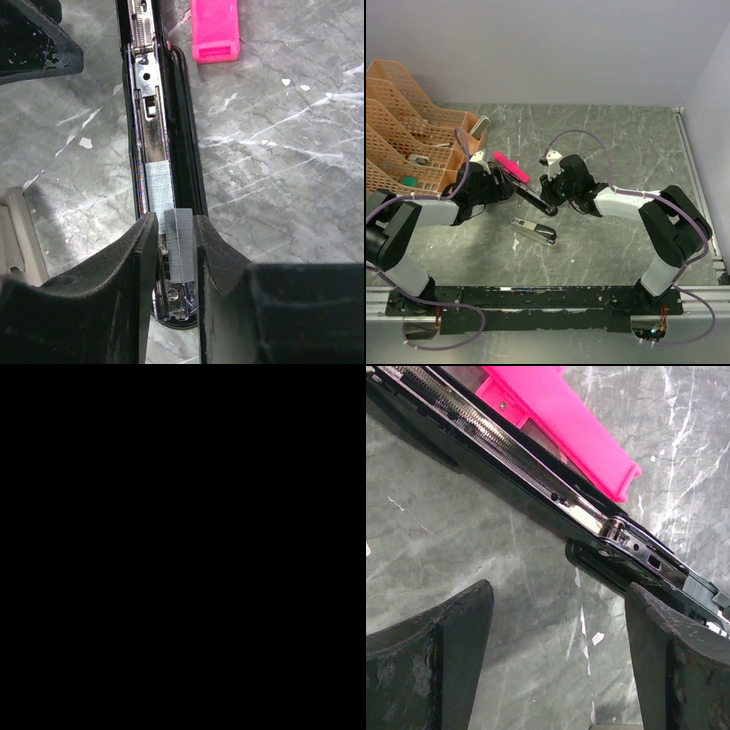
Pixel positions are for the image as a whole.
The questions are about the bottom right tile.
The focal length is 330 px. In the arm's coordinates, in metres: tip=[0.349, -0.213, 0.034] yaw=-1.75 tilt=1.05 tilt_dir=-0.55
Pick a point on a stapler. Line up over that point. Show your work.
Stapler: pixel (501, 457)
Where the gripper would land: (532, 585)
Error right in the image ≈ -0.028 m
Error up in the image ≈ 0.056 m
Image right, in the arm's axes = (cos(yaw), sin(yaw)) = (cos(-1.75), sin(-1.75)) = (-0.178, -0.984)
Image up, in the arm's axes = (-sin(yaw), cos(yaw)) = (0.984, -0.178)
Move = error right × image right + error up × image up = -0.028 × (-0.178, -0.984) + 0.056 × (0.984, -0.178) = (0.060, 0.018) m
Target = tip + move = (0.349, -0.213) + (0.060, 0.018) = (0.409, -0.195) m
Distance to move = √(0.060² + 0.018²) = 0.063 m
Lined up already (within 0.02 m)? 0.063 ≥ 0.02, so no
